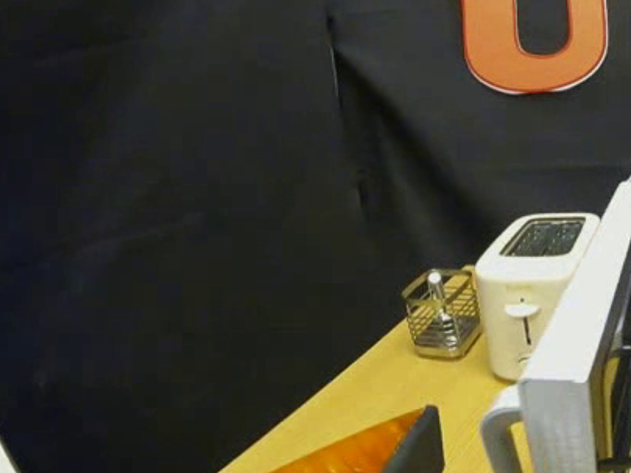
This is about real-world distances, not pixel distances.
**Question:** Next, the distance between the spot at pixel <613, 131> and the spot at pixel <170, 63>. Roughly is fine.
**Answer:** Roughly 75 cm.

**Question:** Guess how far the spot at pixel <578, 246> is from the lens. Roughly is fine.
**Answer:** Roughly 46 cm.

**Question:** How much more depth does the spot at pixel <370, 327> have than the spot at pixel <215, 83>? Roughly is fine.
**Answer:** Roughly 18 cm.

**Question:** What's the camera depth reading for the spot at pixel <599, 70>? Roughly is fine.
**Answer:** Roughly 67 cm.

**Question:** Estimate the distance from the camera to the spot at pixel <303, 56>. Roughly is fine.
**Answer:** Roughly 85 cm.

